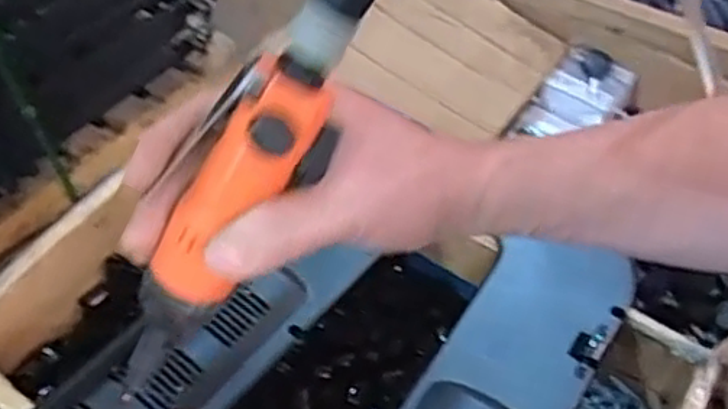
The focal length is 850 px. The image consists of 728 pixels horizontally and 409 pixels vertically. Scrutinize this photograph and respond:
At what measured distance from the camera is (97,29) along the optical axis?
6.726 feet

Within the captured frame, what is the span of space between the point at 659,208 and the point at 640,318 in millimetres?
292

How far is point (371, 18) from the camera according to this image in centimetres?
95.5

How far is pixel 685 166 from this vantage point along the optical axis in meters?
0.42

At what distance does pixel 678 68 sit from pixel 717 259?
1.844 ft

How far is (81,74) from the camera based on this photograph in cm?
210.9

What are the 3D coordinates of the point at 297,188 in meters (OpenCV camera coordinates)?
(-0.029, -0.007, 0.373)

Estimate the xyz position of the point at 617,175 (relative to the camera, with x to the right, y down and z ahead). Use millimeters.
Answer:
(125, -14, 414)

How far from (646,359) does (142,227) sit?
1.671 ft

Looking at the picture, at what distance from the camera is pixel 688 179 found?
415 mm

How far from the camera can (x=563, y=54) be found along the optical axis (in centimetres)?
96.3

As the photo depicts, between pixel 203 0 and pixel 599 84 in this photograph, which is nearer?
pixel 599 84

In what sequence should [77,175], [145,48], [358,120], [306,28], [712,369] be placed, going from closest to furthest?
[306,28], [358,120], [712,369], [77,175], [145,48]

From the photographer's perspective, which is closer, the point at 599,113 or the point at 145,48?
the point at 599,113

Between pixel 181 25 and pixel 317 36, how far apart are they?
1700 mm

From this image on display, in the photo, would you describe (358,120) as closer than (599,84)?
Yes

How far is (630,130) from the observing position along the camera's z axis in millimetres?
429

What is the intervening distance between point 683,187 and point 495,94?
0.55 m

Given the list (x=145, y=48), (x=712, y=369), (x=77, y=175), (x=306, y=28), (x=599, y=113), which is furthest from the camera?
(x=145, y=48)

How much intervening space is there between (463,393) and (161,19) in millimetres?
1530

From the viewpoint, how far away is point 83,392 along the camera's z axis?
0.63 metres

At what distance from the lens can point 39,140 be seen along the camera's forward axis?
65.66 inches

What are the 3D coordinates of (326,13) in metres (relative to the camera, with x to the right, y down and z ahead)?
(-0.015, -0.075, 0.333)
